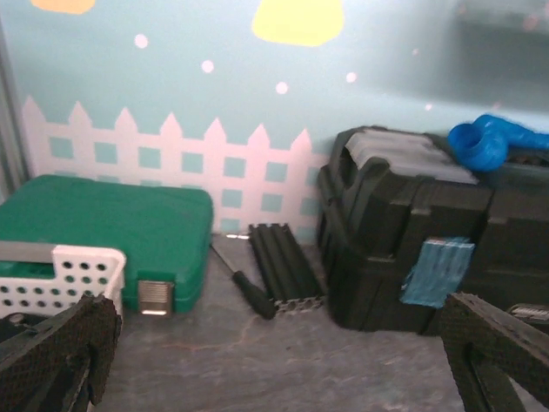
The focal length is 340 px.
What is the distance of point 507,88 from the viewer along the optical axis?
0.447 meters

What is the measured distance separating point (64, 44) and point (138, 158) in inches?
6.35

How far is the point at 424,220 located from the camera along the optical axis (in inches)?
11.37

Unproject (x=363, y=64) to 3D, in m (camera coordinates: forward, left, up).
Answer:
(0.434, -0.114, 0.181)

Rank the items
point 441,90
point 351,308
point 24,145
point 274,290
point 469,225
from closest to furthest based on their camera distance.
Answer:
point 469,225
point 351,308
point 274,290
point 441,90
point 24,145

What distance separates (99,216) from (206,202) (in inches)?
5.29

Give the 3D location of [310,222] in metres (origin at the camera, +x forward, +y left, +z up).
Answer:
(0.543, -0.057, -0.027)

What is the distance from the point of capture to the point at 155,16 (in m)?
0.410

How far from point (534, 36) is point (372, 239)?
359 mm

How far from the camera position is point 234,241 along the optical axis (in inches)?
19.63

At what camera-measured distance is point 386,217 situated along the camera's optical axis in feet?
0.966

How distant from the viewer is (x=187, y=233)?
1.342 feet

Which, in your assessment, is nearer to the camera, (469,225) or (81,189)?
(469,225)

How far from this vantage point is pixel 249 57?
430mm

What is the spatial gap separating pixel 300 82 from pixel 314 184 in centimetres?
14.8

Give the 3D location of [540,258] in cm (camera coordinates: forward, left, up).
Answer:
(31.3, -25.3, -5.0)

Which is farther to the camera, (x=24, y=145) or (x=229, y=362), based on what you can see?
(x=24, y=145)

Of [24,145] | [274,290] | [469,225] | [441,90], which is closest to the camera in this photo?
[469,225]

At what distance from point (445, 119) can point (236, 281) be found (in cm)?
35.9

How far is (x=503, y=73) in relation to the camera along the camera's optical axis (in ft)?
1.438

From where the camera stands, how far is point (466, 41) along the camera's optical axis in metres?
0.421

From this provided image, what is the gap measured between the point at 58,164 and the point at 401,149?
469mm

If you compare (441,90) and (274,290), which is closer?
(274,290)
